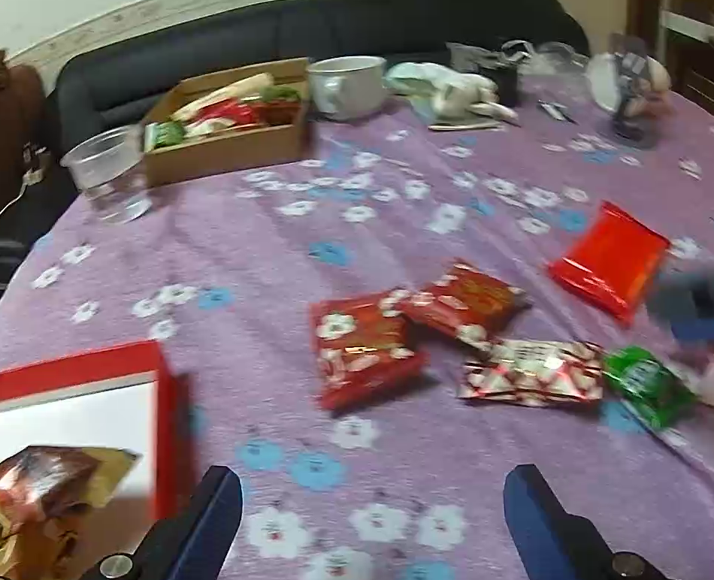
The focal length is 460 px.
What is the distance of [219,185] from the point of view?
0.412 metres

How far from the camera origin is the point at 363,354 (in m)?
0.213

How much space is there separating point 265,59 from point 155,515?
1.427 meters

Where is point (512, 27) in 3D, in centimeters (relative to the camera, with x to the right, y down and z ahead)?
(50.6, -90.6, 132.7)

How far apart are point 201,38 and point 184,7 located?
25.8 centimetres

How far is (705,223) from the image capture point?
1.036 ft

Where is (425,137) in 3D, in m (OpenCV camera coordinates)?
(0.066, -0.153, 0.440)

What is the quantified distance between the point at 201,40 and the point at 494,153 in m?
1.264

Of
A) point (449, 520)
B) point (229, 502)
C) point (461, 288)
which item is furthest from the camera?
point (461, 288)

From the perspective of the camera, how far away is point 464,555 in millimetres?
152

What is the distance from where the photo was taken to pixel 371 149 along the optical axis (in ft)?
1.405

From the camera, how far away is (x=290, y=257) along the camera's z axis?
306 millimetres

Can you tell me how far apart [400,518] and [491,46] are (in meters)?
1.529

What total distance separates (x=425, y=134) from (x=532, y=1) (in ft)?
4.397

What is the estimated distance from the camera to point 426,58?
129.0cm

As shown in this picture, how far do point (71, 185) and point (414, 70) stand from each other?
1.179 meters

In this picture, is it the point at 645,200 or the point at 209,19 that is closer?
the point at 645,200

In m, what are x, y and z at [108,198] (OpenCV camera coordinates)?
(-0.221, -0.088, 0.369)

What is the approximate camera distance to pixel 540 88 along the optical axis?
1.861 ft

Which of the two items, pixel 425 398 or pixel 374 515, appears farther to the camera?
pixel 425 398

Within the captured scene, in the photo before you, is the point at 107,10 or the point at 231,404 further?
the point at 107,10

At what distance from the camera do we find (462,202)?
1.099ft

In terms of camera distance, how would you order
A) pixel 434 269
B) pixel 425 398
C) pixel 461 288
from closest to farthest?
pixel 425 398
pixel 461 288
pixel 434 269
